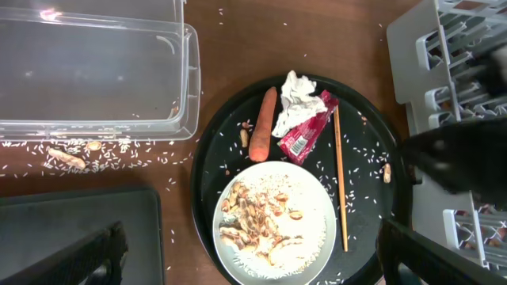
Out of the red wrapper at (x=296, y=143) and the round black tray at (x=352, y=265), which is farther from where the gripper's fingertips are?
round black tray
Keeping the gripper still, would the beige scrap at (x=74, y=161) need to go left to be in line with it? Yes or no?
No
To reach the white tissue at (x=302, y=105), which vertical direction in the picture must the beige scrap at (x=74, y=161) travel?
up
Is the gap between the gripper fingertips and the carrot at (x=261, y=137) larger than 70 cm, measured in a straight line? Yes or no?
No
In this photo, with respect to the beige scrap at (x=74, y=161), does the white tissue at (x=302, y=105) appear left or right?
right
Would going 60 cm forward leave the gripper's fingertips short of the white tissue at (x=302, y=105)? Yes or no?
No
